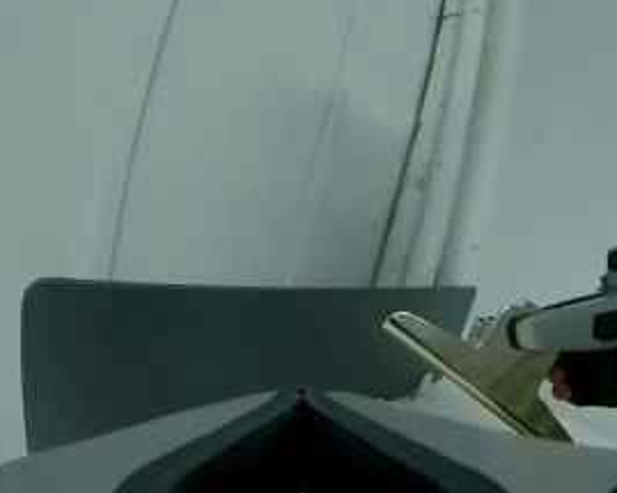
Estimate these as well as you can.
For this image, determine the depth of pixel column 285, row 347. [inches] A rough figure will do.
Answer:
19 inches
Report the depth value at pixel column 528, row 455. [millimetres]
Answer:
65 millimetres
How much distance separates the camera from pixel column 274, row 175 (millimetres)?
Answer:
553 millimetres
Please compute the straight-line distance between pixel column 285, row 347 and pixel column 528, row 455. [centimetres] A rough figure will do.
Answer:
43 centimetres
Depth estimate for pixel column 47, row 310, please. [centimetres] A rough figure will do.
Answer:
27 centimetres
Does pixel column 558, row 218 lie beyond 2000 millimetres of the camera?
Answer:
No
